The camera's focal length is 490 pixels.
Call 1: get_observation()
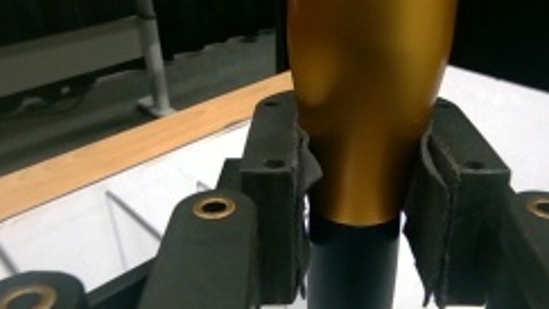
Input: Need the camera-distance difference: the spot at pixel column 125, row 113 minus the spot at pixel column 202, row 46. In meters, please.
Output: -0.49m
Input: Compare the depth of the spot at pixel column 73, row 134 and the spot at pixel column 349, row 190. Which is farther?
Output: the spot at pixel column 73, row 134
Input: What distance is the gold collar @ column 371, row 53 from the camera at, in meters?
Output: 0.09m
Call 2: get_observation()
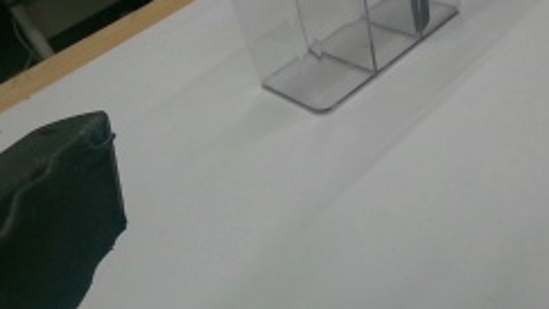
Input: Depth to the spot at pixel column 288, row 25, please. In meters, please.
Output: 0.24m
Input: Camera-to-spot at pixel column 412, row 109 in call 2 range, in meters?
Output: 0.24m
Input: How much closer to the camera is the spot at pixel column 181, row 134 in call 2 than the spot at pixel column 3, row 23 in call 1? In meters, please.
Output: 1.31m
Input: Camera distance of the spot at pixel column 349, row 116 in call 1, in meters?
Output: 0.09m
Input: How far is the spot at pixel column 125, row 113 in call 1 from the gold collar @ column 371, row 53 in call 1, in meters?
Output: 2.00m
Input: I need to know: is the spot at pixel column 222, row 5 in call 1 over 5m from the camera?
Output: nope
